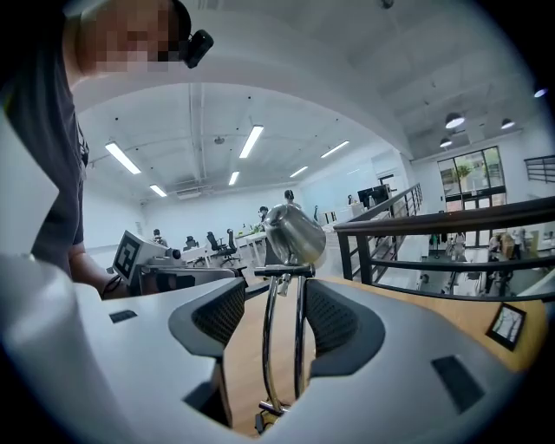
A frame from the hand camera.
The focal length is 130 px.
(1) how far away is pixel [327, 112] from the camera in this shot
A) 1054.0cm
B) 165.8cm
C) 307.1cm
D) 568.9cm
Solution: C)
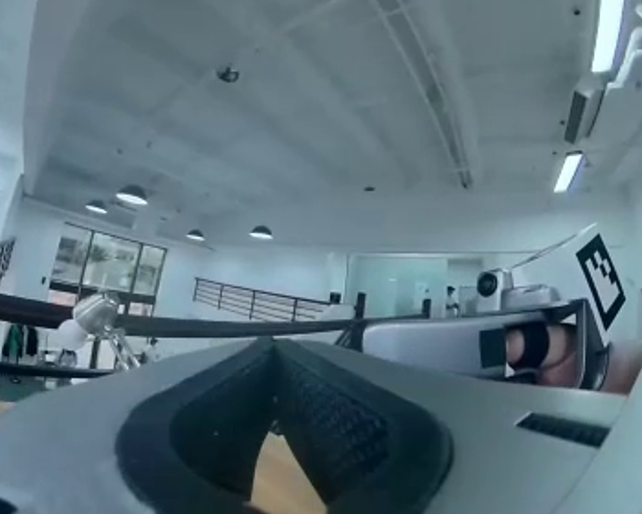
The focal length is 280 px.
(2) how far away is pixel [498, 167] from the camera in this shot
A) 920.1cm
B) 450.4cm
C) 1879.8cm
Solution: B)
